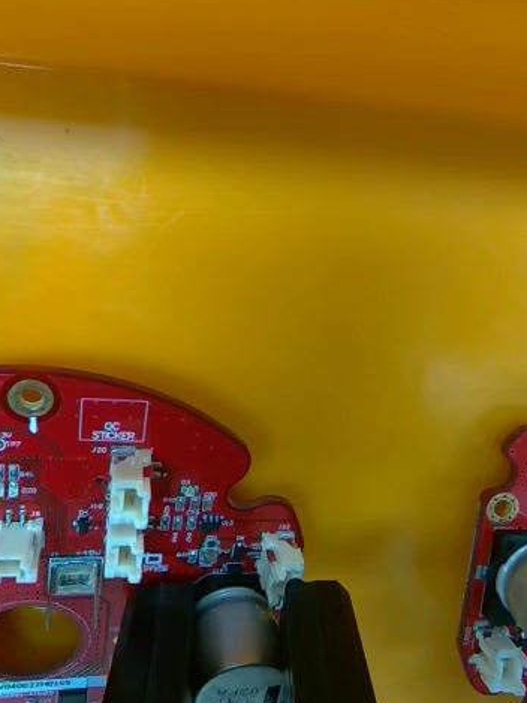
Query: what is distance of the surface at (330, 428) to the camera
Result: 0.104 m
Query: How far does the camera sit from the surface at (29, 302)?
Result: 0.091 m
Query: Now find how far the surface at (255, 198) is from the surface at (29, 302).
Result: 0.039 m
